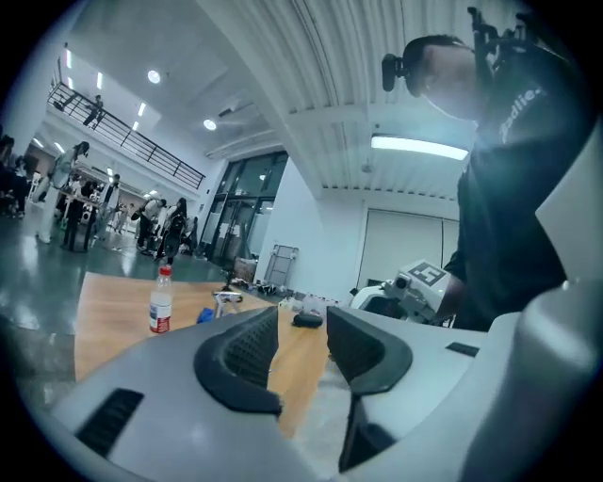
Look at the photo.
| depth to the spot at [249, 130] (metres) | 4.33 |
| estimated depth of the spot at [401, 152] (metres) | 1.70 |
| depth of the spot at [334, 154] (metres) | 2.16 |
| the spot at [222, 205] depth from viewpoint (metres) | 5.07 |
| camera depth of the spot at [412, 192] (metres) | 2.51 |
